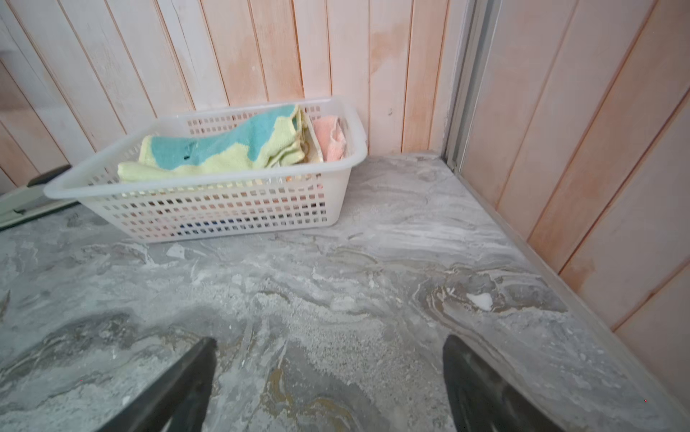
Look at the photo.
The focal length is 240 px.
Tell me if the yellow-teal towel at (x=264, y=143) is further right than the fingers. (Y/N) N
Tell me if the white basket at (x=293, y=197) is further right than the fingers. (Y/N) N
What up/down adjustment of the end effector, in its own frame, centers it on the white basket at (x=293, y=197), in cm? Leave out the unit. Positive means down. 2.0
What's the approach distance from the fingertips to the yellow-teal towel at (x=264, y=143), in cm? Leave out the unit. 27.3
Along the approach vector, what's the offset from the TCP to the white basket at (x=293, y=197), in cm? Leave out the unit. 18.7
